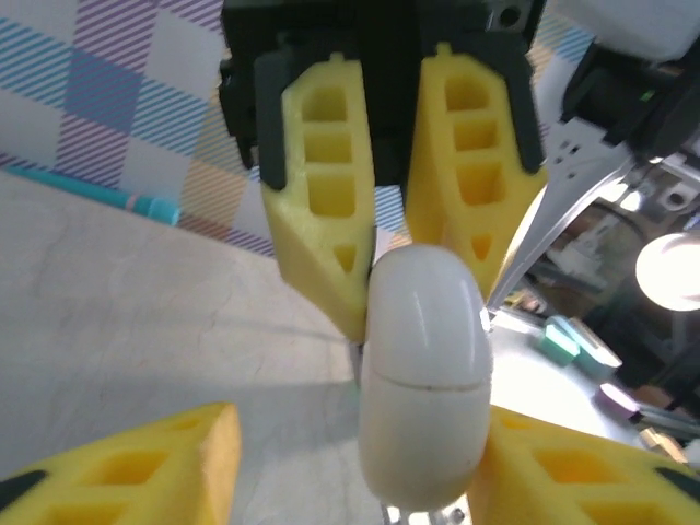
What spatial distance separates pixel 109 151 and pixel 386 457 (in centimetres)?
68.0

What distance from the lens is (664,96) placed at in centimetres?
32.8

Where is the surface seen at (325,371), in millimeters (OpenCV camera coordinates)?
(-21, 121, 486)

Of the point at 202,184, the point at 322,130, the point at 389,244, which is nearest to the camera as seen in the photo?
the point at 322,130

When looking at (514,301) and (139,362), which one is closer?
(139,362)

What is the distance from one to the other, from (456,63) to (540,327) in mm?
883

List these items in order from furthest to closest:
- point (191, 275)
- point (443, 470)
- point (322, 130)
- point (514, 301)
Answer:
point (514, 301) → point (191, 275) → point (322, 130) → point (443, 470)

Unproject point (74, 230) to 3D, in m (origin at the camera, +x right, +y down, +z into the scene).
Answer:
(-0.318, -0.040, 0.503)

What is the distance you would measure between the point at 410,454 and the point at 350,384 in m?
0.43

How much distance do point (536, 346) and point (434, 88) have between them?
0.80m

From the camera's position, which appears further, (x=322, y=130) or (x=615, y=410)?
(x=615, y=410)

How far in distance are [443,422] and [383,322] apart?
0.058ft

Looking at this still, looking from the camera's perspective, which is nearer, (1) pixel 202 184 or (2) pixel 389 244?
(1) pixel 202 184

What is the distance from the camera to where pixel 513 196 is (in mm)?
94

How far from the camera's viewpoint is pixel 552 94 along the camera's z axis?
67.1 centimetres

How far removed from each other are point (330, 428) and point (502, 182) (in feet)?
1.22

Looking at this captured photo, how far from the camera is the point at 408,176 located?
0.14m

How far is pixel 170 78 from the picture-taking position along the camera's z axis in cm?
58.4

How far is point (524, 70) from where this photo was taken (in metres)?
0.10

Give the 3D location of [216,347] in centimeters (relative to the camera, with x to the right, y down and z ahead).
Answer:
(-13.3, 8.6, 44.5)

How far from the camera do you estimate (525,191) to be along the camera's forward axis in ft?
0.31

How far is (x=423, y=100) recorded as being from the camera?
10.5 centimetres

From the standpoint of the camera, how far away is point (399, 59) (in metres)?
0.12
